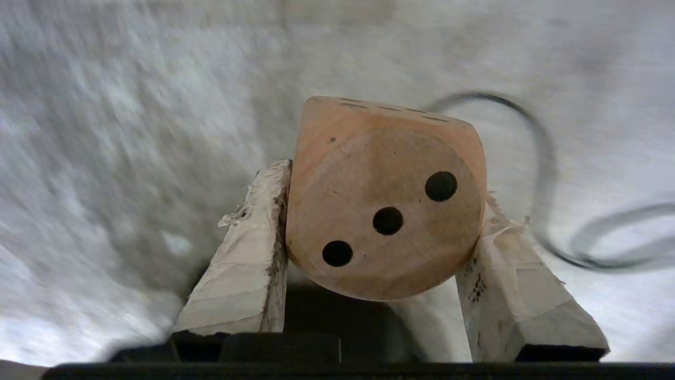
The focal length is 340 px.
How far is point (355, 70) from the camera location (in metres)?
0.395

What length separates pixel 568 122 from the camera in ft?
1.311

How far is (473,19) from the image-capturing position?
354 mm

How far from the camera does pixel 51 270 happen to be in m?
0.636

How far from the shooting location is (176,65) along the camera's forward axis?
0.411 m

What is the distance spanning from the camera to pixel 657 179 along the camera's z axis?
16.79 inches

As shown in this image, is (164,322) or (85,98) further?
(164,322)

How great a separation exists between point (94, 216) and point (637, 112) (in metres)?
0.776

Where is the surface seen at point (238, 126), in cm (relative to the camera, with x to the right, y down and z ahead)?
(-13.2, -8.6, 44.7)

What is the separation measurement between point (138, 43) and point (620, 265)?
0.730m

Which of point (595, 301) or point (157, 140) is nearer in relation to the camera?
point (157, 140)

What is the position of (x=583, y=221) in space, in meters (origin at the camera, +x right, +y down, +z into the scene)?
(0.341, 0.040, 0.468)

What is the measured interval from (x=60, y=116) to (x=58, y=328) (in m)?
0.535

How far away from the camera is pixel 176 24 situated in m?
0.386

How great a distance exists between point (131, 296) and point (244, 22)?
56.6 cm

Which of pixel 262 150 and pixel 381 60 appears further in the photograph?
pixel 262 150

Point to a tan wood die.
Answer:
[384,206]

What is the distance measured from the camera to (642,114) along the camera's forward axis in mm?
387
